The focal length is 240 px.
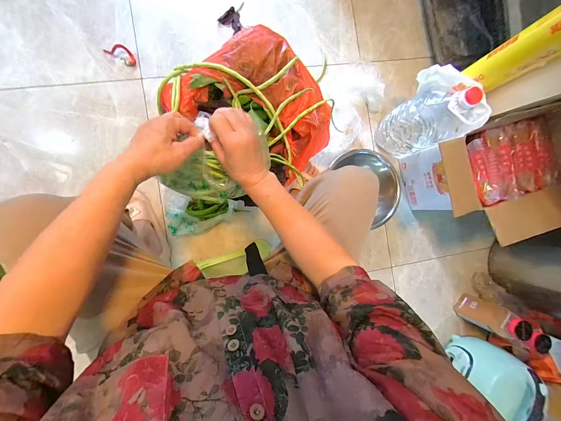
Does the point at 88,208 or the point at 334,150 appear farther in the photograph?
the point at 334,150

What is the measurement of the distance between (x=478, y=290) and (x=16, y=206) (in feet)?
4.387

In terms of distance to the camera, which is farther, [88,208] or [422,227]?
[422,227]

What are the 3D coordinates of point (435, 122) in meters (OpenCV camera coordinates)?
(0.530, -0.300, 0.804)

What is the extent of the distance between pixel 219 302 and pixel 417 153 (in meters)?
0.829

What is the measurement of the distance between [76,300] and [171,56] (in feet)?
2.786

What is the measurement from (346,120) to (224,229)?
1.798 ft

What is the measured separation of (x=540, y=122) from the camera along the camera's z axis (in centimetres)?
66.4

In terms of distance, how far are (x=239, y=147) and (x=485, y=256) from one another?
1.120 meters

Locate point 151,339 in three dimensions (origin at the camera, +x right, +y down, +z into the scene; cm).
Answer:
(-13.4, 13.4, 24.5)

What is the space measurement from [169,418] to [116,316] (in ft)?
0.791

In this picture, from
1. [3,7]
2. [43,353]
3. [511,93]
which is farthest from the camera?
[3,7]

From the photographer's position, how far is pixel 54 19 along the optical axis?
2.493 feet

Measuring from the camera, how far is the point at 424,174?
0.805 meters

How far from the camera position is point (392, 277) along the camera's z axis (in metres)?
0.913

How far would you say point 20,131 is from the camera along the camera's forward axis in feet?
2.442

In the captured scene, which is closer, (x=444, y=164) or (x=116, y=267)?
(x=116, y=267)

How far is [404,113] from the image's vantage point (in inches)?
29.58

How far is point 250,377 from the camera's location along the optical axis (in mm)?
219

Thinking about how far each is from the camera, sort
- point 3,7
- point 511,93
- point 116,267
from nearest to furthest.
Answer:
point 116,267
point 511,93
point 3,7

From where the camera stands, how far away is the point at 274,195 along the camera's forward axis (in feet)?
1.225

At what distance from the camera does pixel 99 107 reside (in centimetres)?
77.4

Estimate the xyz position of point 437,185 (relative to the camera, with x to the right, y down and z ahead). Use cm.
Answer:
(50.7, -8.2, 76.0)
